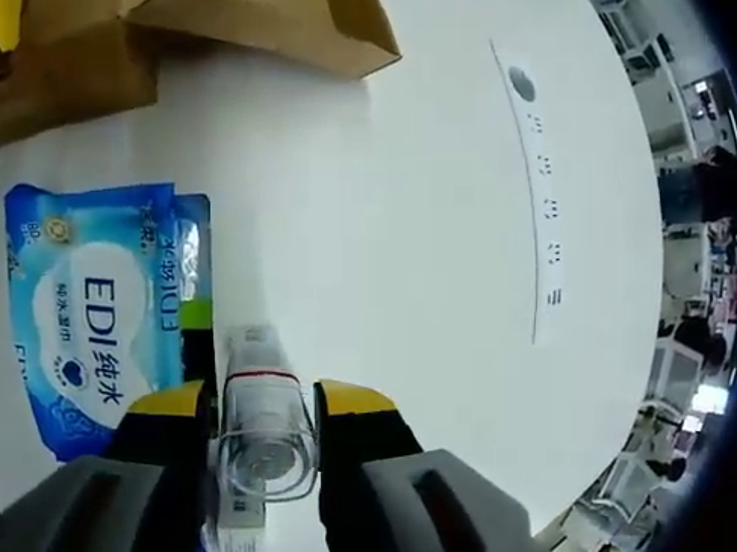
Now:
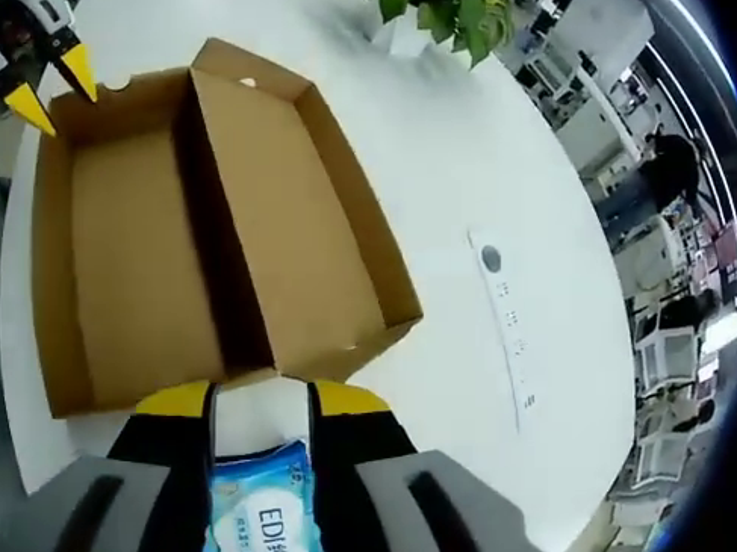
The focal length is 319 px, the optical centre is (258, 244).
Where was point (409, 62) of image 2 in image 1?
out of view
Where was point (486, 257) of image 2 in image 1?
[515, 79]
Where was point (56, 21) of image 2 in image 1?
out of view
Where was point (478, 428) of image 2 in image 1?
[483, 295]
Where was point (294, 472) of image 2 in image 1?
[145, 222]
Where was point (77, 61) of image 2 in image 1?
out of view
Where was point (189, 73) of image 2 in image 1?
out of view
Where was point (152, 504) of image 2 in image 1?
on the gripper
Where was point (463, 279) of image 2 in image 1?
[480, 80]
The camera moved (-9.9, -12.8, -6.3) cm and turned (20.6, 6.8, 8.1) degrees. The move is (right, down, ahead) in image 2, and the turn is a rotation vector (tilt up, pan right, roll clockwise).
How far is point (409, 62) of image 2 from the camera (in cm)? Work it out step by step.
Same point in image 1: out of view, so can't triangulate
Depth: about 51.5 cm
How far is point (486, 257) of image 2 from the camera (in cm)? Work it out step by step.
Same point in image 1: (515, 79)
Lens distortion: too large to triangulate
Depth: about 35.0 cm
